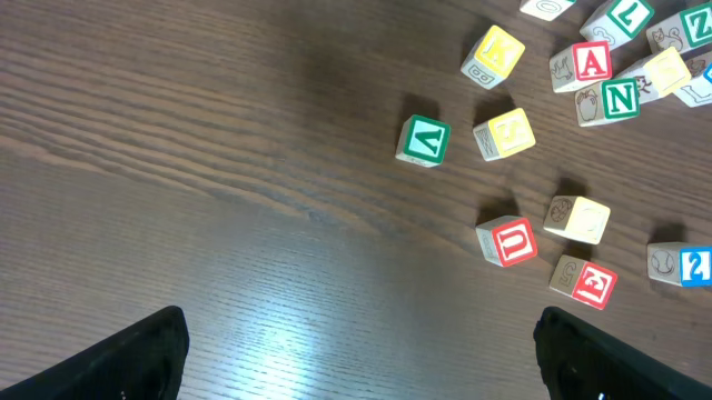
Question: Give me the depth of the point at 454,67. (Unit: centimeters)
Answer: Around 29.5 centimeters.

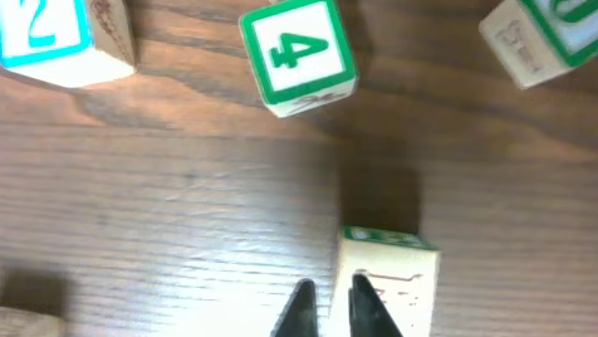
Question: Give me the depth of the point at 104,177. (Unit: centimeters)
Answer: Around 16.1 centimeters.

